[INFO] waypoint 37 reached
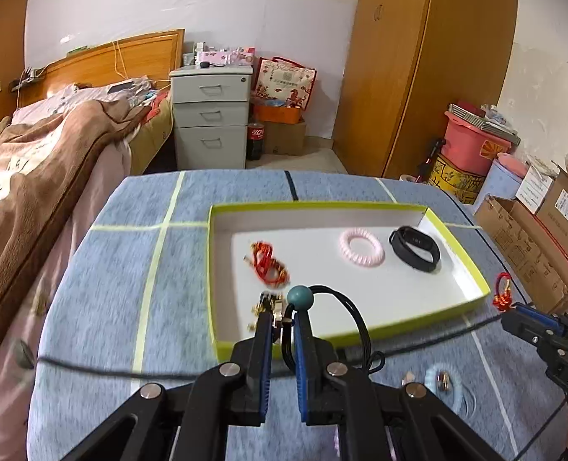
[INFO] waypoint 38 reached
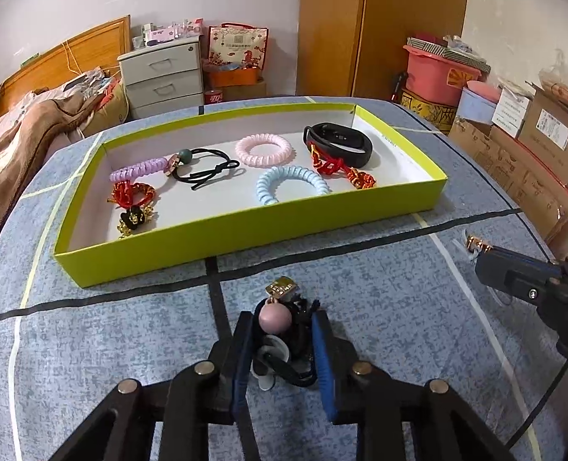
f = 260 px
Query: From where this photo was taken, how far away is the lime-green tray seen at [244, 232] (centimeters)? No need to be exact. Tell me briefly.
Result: About 14 centimeters from the camera.
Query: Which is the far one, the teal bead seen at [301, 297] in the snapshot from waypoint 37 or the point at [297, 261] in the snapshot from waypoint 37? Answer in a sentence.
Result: The point at [297, 261] in the snapshot from waypoint 37 is more distant.
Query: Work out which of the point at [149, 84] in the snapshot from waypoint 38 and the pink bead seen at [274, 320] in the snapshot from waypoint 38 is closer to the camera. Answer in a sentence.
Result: The pink bead seen at [274, 320] in the snapshot from waypoint 38 is closest.
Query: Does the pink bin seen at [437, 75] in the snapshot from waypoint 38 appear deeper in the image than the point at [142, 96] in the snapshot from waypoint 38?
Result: No.
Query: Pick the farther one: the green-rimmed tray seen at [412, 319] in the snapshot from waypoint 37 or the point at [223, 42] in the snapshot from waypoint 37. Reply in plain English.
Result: The point at [223, 42] in the snapshot from waypoint 37, by depth.
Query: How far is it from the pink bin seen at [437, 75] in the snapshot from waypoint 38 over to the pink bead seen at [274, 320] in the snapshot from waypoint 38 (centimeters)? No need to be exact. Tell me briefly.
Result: Straight line: 107 centimeters.
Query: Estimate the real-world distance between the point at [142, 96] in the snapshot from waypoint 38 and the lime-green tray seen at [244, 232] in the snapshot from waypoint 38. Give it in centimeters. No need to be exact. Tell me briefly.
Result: About 128 centimeters apart.
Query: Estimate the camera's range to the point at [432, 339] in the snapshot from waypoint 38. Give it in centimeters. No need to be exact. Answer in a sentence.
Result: It's roughly 12 centimeters from the lens.
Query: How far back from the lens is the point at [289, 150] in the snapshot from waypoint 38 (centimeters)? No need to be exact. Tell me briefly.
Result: Looks like 22 centimeters.
